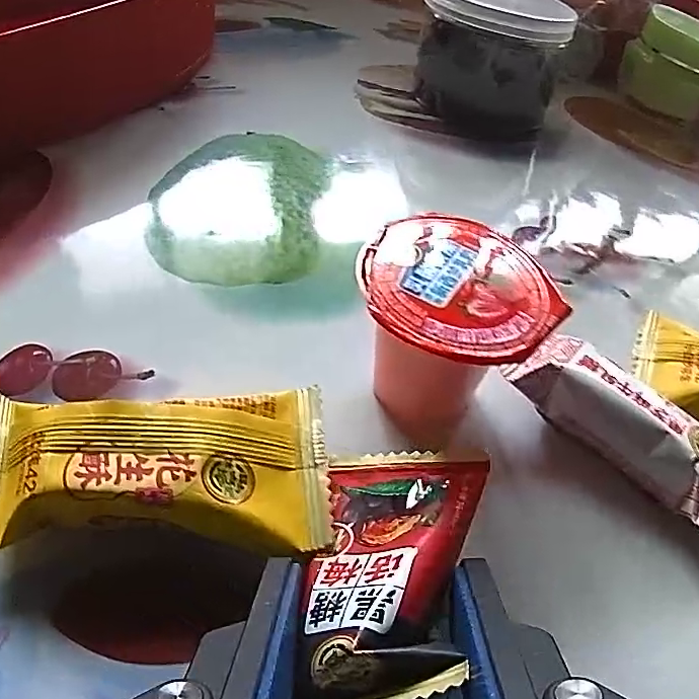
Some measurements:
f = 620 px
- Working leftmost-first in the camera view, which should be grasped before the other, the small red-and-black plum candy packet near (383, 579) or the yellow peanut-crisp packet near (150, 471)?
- the yellow peanut-crisp packet
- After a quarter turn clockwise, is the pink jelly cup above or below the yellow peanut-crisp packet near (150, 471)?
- below
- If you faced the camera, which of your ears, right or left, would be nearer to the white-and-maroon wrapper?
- left
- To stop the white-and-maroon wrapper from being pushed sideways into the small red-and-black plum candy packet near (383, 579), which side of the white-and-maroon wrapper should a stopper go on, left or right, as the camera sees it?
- left
